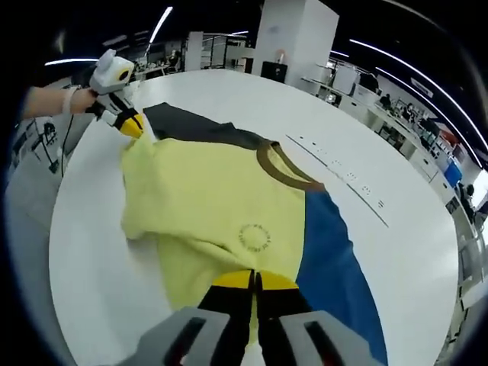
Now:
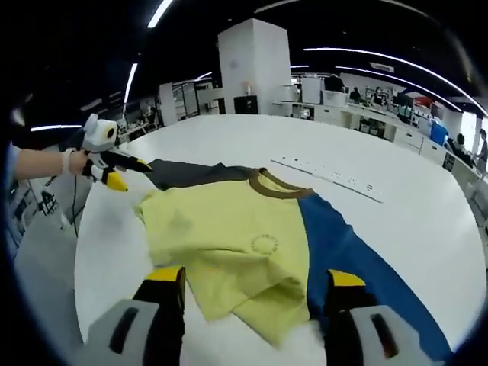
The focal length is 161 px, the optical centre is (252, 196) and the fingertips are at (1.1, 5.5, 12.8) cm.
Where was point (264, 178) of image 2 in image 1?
[275, 154]
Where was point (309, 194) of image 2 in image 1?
[320, 190]
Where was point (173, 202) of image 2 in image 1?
[165, 157]
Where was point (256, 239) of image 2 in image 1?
[247, 227]
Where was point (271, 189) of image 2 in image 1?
[279, 170]
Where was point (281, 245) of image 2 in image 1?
[273, 242]
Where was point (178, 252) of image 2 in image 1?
[152, 227]
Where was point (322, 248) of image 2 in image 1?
[316, 258]
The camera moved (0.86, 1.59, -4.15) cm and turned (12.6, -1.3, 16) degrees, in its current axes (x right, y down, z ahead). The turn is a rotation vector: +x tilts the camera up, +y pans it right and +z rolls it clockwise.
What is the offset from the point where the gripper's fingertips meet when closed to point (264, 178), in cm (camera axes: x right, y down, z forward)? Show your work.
Same point in image 1: (275, 154)
Lens distortion: small
Without the rotation = (275, 154) rotated by (-12.6, 1.3, -16) degrees = (271, 185)
Parallax in x = 271 - 264 = 7 px, too small to triangulate
Depth by eye ≈ 32.9 cm
Right of the camera = (x - centre x) * depth / focal length = (264 - 252) * 32.9 / 161 = 2.5 cm
Down from the camera = (y - centre y) * depth / focal length = (178 - 196) * 32.9 / 161 = -3.7 cm
Offset = (right, down, depth) - fingertips = (2.5, -3.7, 32.9) - (1.1, 5.5, 12.8) = (1.4, -9.2, 20.1) cm
Would closing now pinch that exact spot? no
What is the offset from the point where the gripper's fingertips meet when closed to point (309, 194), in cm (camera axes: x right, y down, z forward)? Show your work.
Same point in image 1: (320, 190)
Lens distortion: small
Without the rotation = (320, 190) rotated by (-12.6, 1.3, -16) degrees = (325, 206)
Parallax in x = 325 - 309 = 16 px
Pixels from centre = 325 - 252 = 73 px
Depth = (focal length * move right - pixels from centre * move ahead) / parallax = (161 * 0.86 - 73 * (-4.15)) / 16 = (138.46 - (-302.95)) / 16 = 441.41 / 16 = 27.6 cm
Right of the camera ≈ 10.2 cm
Down from the camera ≈ -0.4 cm
Offset = (right, down, depth) - fingertips = (10.2, -0.4, 27.6) - (1.1, 5.5, 12.8) = (9.1, -5.9, 14.8) cm
Would closing now pinch that exact spot? no
